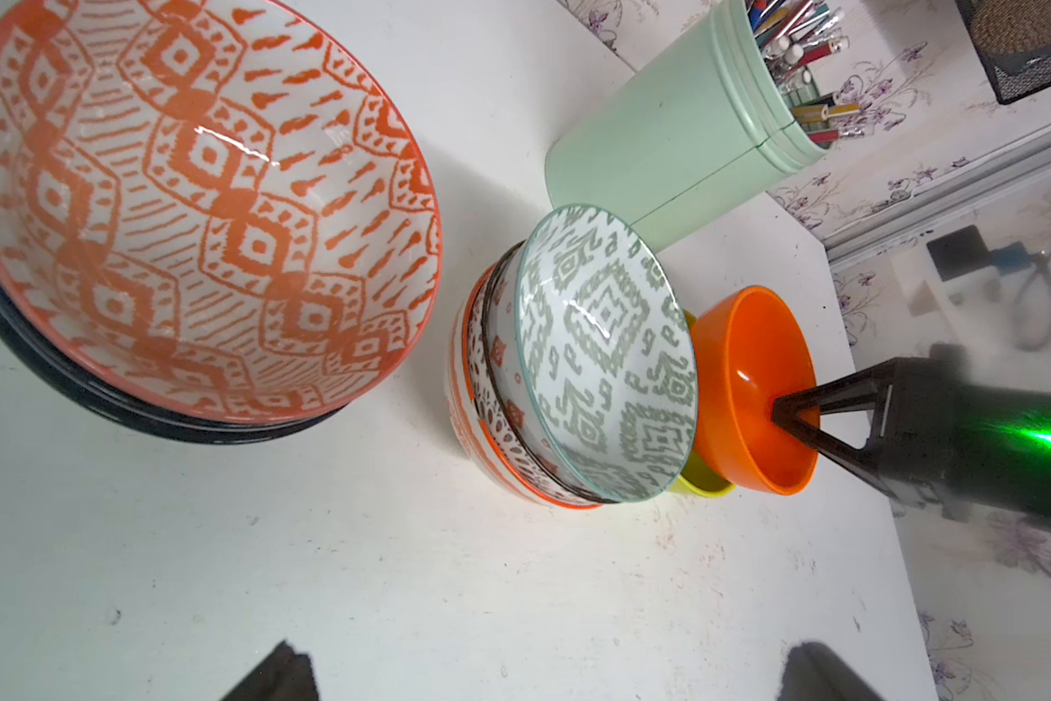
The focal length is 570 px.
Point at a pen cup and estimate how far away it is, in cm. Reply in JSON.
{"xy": [695, 138], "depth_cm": 32.1}
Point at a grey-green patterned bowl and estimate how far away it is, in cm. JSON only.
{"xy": [594, 369], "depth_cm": 28.9}
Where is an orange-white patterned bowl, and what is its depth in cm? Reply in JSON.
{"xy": [196, 191], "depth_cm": 18.6}
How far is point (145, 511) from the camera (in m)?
0.188
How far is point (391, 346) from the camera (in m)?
0.180
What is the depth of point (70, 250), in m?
0.153
